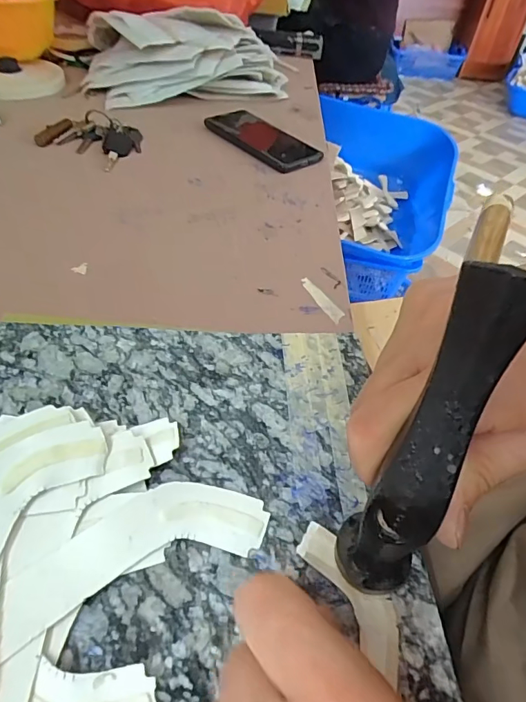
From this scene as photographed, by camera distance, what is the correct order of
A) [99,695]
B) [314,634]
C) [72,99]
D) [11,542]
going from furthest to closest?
[72,99], [11,542], [99,695], [314,634]

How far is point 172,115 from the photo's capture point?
2.083ft

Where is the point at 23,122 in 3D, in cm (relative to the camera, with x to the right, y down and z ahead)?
(-30.8, -29.3, 58.0)

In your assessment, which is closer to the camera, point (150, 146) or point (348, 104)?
point (150, 146)

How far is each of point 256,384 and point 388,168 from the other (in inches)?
48.27

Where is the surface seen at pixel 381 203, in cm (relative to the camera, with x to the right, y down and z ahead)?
(33.3, -41.4, 126.9)

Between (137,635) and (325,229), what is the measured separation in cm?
39.0

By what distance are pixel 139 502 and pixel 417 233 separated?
1.21 meters

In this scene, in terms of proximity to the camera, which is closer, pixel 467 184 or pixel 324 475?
pixel 324 475

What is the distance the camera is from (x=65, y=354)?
28.3cm

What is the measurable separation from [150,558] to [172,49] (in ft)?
2.20

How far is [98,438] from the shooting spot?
225 millimetres

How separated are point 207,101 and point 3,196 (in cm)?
32.4

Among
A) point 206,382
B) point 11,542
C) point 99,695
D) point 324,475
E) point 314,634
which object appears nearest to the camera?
point 314,634

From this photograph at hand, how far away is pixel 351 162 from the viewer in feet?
4.26

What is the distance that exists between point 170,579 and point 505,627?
0.20 m

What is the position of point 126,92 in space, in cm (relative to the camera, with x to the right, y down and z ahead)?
(-20.1, -38.1, 66.5)

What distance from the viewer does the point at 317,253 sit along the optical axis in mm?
438

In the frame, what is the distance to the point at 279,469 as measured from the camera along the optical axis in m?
0.24

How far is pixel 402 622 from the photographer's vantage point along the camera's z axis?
198mm

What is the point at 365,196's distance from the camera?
1236 millimetres

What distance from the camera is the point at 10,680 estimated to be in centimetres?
16.2

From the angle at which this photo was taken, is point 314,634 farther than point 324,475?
No
